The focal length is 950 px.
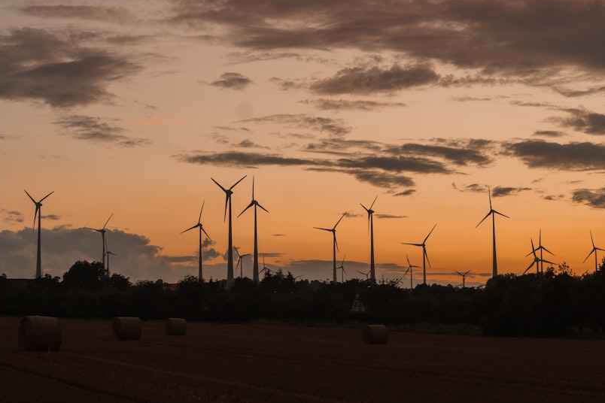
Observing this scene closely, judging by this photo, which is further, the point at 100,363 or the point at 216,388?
the point at 100,363

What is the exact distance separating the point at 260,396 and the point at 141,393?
325 centimetres

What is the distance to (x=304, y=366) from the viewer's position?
37.9m

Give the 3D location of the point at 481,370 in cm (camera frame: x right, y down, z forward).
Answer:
(707, 665, 3707)

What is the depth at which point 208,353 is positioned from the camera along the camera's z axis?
155 ft

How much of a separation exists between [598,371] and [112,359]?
67.4 ft

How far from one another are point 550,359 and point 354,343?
65.4 ft

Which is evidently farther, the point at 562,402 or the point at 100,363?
the point at 100,363

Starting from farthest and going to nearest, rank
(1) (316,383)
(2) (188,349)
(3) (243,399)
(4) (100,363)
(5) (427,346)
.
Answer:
(5) (427,346) > (2) (188,349) > (4) (100,363) > (1) (316,383) > (3) (243,399)

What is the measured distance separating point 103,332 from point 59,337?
2944cm

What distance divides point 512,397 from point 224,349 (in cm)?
2606

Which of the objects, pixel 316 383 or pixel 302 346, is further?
pixel 302 346

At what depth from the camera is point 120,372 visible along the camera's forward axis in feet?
109

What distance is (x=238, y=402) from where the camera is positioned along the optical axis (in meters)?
24.6

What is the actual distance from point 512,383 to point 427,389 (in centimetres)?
427

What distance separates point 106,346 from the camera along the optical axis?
52.2 m

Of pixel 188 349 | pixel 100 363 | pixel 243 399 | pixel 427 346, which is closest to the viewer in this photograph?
pixel 243 399

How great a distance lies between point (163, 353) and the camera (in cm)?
4626

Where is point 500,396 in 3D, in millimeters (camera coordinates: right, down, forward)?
(5663, 5600, 26980)

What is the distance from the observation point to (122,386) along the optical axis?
91.8 feet

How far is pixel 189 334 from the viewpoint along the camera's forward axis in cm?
7458

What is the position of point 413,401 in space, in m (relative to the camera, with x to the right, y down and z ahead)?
(2.98, 5.39, 25.35)

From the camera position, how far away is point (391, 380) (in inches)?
1257
